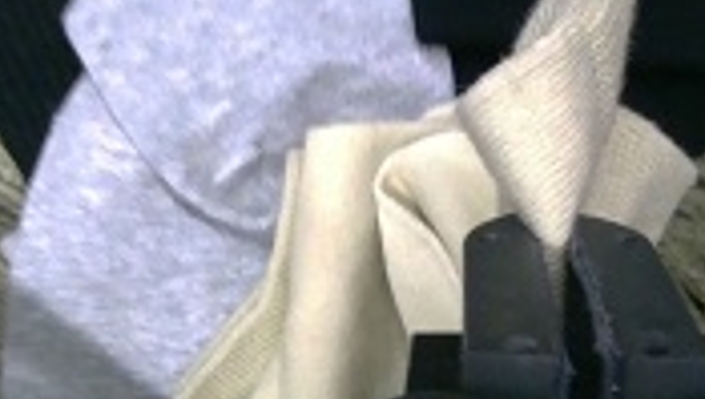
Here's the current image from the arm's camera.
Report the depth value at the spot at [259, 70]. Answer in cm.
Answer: 19.8 cm
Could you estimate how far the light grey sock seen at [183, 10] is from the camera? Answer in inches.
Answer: 7.8 in
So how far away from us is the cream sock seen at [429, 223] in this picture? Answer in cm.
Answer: 17.1 cm
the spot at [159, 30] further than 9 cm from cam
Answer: yes
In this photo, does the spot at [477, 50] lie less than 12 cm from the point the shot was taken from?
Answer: no
